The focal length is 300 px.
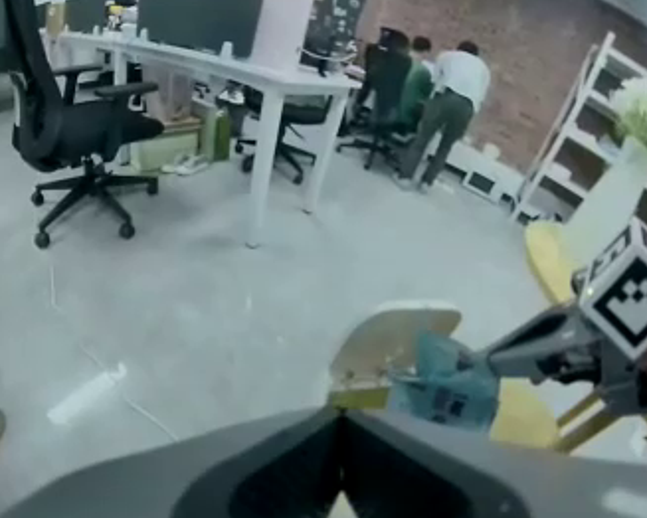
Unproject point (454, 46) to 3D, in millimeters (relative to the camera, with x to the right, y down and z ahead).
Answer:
(1454, -2401, 2752)

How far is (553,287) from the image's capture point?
349 mm

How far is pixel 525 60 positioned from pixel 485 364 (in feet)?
12.185

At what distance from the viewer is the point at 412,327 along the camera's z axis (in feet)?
1.366

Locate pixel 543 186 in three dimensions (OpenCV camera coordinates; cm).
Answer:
(236.6, -78.1, 271.8)

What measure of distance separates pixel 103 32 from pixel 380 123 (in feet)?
6.783

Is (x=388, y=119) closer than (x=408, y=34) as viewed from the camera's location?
Yes

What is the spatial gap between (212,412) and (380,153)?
278.0 centimetres

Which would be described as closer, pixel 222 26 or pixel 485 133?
pixel 222 26

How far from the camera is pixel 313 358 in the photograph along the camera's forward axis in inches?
38.94

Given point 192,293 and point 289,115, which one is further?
point 289,115

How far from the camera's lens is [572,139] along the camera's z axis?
2386 mm

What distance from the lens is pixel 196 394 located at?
78.9 cm

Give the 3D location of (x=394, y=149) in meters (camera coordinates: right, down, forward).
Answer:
(0.724, -1.127, 2.889)

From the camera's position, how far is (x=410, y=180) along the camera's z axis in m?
2.417

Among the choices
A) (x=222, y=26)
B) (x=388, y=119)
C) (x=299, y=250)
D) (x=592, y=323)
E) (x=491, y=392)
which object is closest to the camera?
(x=592, y=323)

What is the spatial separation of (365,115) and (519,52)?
2.004 metres

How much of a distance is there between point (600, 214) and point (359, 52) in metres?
3.770

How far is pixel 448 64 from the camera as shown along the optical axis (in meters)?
1.864

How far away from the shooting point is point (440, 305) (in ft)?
1.274

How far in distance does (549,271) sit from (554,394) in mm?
1181

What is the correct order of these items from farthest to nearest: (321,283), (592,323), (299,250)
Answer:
(299,250) → (321,283) → (592,323)

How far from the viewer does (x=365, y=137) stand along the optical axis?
3070mm
